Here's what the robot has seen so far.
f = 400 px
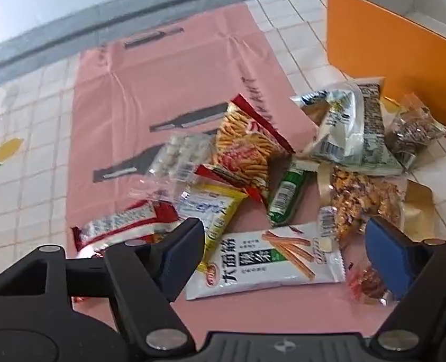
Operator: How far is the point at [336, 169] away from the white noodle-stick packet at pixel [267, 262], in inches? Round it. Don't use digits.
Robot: Four inches.
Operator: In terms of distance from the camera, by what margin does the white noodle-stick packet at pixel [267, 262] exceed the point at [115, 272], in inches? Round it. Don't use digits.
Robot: Ten inches.
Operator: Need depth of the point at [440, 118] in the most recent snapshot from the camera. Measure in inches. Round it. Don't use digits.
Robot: Fifteen inches.
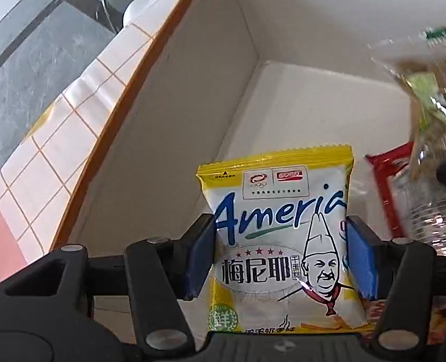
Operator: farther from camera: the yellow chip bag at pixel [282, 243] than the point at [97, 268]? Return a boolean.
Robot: True
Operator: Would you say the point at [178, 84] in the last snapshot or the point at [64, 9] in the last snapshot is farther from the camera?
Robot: The point at [64, 9] in the last snapshot.
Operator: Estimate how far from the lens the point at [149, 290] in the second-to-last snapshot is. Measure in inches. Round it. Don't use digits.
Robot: Three inches.
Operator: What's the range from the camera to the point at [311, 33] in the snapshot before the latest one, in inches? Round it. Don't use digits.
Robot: Twenty-one inches.
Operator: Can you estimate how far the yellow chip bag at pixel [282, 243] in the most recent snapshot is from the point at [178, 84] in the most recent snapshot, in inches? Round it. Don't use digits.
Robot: Five inches.
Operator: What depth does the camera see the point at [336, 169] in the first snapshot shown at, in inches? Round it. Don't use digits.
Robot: Fourteen inches.
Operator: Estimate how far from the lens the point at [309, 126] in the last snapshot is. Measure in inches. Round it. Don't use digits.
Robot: Ten inches.
